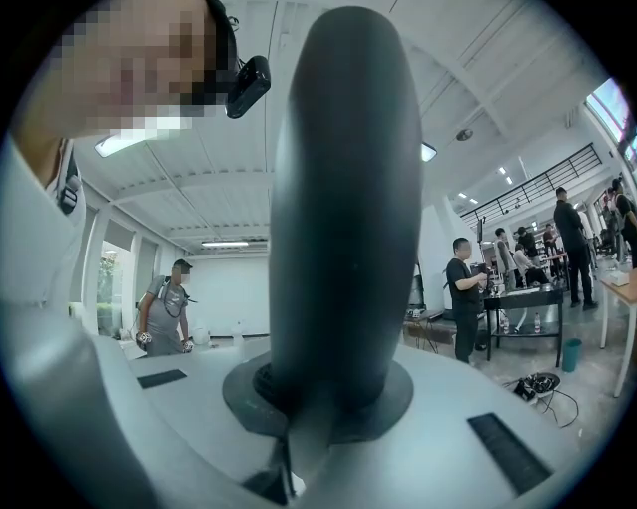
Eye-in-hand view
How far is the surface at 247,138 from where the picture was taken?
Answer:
1.29 meters.
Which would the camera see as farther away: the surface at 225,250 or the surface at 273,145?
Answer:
The surface at 225,250.
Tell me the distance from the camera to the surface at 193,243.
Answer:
3.58 meters.
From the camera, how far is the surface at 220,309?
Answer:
3.82 meters.
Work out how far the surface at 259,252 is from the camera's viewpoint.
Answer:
4.23 meters.
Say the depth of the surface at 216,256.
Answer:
3.91 meters.
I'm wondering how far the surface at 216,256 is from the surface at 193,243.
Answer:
0.78 meters.
